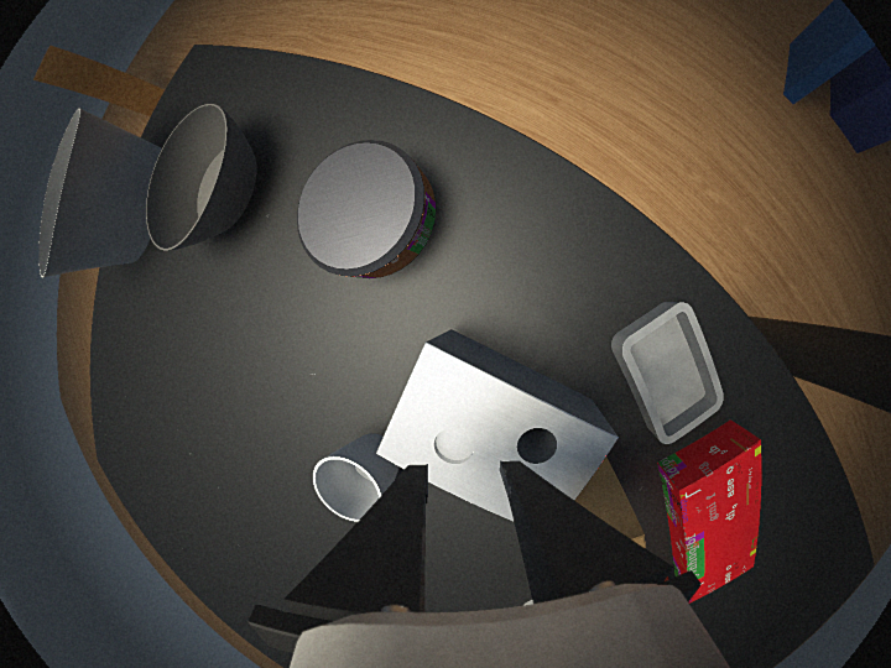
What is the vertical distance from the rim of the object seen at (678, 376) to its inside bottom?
1.6 centimetres
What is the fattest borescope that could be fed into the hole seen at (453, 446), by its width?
1.9 centimetres
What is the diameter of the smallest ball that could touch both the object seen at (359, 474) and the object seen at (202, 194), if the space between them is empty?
18.6 centimetres
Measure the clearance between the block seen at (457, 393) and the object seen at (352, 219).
4.8 centimetres
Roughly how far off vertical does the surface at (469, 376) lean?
90 degrees
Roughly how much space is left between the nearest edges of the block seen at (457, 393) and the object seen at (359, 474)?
2.2 centimetres
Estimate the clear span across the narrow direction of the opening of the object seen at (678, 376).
4.2 centimetres
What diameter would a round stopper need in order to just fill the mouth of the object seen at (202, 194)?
12.4 centimetres
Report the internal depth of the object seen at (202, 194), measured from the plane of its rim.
5.3 centimetres
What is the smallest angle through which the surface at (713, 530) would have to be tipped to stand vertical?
90 degrees
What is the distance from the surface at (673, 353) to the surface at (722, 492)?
10.1 centimetres
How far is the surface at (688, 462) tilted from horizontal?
90 degrees
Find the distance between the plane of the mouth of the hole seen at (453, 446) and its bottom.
0.4 centimetres
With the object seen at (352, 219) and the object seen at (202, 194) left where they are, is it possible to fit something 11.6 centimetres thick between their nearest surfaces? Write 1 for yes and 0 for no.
0
